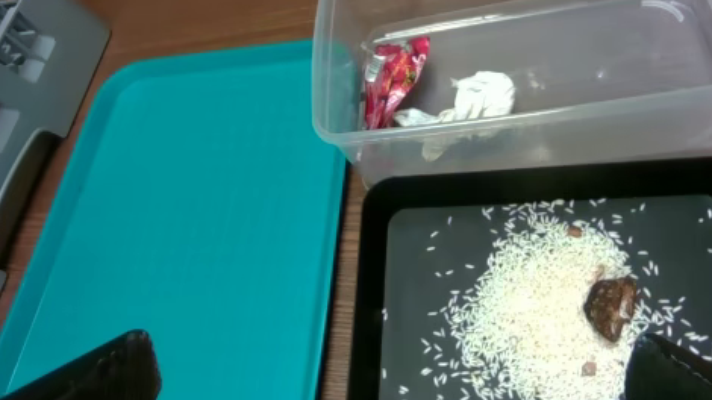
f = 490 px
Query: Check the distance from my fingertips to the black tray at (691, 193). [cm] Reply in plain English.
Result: Roughly 34.0 centimeters.
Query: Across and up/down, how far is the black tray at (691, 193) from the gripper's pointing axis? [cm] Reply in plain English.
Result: The gripper should go 21.7 centimeters right and 8.6 centimeters down.
